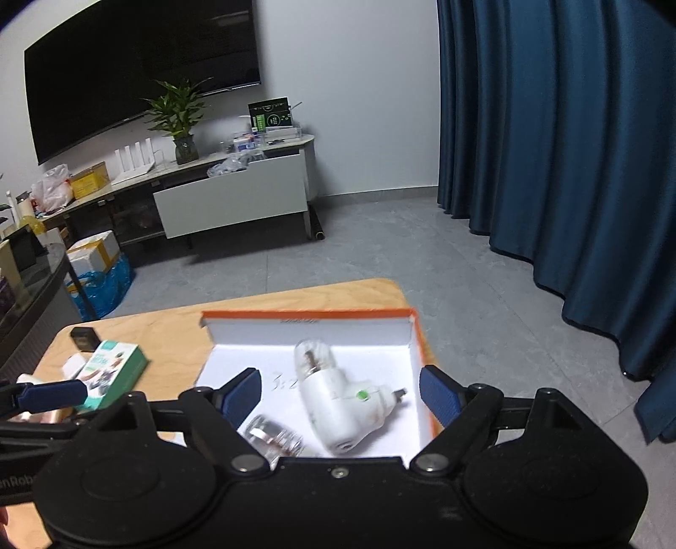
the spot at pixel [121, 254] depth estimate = 119.0 cm
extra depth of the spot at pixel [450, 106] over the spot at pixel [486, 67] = 32.9 cm
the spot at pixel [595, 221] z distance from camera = 67.4 cm
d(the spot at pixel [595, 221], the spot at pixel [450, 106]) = 92.3 cm
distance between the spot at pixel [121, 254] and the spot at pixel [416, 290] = 129.6 cm
